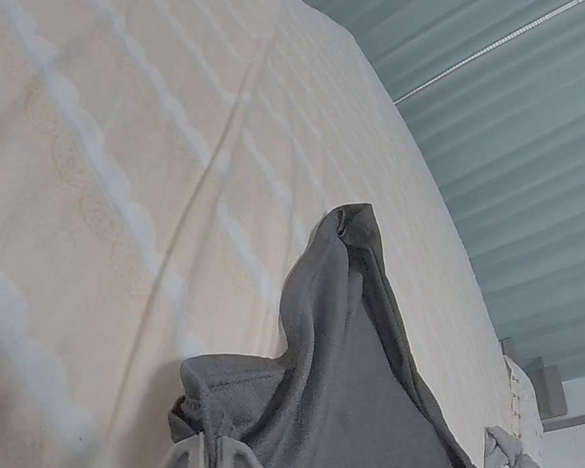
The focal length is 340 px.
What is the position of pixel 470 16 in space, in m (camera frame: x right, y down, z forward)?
(0.758, -0.875, 1.261)

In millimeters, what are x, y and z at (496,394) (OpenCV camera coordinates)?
(634, 456, 931)

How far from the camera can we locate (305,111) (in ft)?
1.325

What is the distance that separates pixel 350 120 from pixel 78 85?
464 millimetres

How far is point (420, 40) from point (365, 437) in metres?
1.561

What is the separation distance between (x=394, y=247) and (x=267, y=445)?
0.364m

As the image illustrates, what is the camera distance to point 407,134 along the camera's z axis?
112.5 centimetres

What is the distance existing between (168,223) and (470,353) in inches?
30.59

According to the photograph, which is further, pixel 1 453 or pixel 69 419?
pixel 69 419

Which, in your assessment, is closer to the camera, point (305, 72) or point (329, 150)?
point (329, 150)

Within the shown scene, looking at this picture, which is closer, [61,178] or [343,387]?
[61,178]

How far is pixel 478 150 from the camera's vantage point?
144.9 centimetres

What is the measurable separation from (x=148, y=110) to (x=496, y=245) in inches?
67.43

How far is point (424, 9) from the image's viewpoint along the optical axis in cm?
131.5

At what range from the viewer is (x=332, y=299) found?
0.259 m

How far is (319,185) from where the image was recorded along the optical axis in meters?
0.342

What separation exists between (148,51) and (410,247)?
463 millimetres

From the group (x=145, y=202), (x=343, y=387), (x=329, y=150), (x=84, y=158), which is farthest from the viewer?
(x=329, y=150)

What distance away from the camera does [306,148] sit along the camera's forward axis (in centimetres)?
35.5

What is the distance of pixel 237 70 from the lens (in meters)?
0.313

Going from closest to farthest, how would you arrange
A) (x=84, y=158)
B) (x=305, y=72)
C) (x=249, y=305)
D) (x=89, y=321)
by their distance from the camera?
(x=89, y=321), (x=84, y=158), (x=249, y=305), (x=305, y=72)

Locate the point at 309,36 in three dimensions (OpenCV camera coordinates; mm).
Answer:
(46, -378, 632)

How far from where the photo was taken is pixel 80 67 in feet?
0.526
